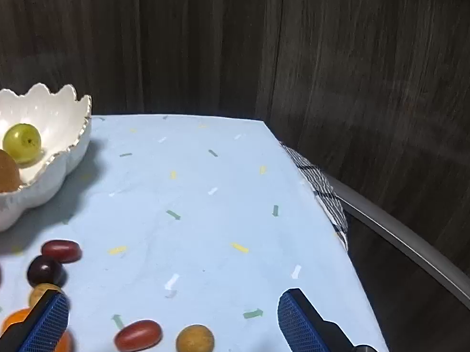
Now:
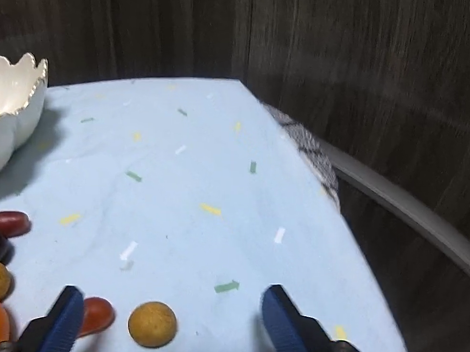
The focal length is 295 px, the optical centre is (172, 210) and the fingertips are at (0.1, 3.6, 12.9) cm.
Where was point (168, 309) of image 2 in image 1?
[208, 331]
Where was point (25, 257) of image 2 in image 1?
[78, 282]
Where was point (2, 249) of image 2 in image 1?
[58, 275]
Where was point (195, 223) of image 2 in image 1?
[228, 259]
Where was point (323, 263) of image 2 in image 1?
[331, 296]
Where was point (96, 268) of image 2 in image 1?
[145, 295]
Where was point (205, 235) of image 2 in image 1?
[236, 270]
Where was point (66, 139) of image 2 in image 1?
[107, 173]
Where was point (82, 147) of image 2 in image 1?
[123, 182]
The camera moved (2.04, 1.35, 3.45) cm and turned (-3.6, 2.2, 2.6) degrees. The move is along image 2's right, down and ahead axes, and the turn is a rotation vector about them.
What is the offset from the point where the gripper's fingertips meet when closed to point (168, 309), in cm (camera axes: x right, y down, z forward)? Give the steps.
Same point in image 1: (208, 331)
Lens distortion: too large to triangulate
Estimated depth ≈ 13.4 cm
Right of the camera ≈ -0.2 cm
Down from the camera ≈ 4.7 cm
From the fingertips = (right, down, depth) - fingertips = (-0.2, 4.7, 13.4) - (0.1, 3.6, 12.9) = (-0.3, 1.1, 0.5) cm
Between the fingers? maybe
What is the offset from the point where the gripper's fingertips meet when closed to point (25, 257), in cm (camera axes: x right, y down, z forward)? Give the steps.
Same point in image 1: (78, 282)
Lens distortion: too large to triangulate
Estimated depth ≈ 17.5 cm
Right of the camera ≈ -9.7 cm
Down from the camera ≈ 3.1 cm
From the fingertips = (right, down, depth) - fingertips = (-9.7, 3.1, 17.5) - (0.1, 3.6, 12.9) = (-9.8, -0.5, 4.6) cm
Between the fingers? no
